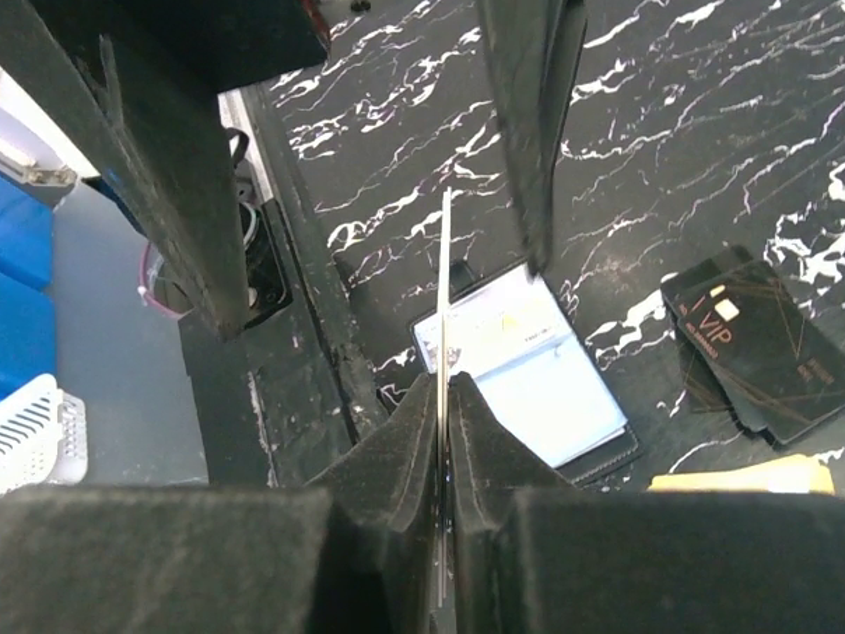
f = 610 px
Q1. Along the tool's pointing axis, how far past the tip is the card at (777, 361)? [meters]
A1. 0.097 m along the approach axis.

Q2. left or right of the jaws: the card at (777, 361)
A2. The answer is right.

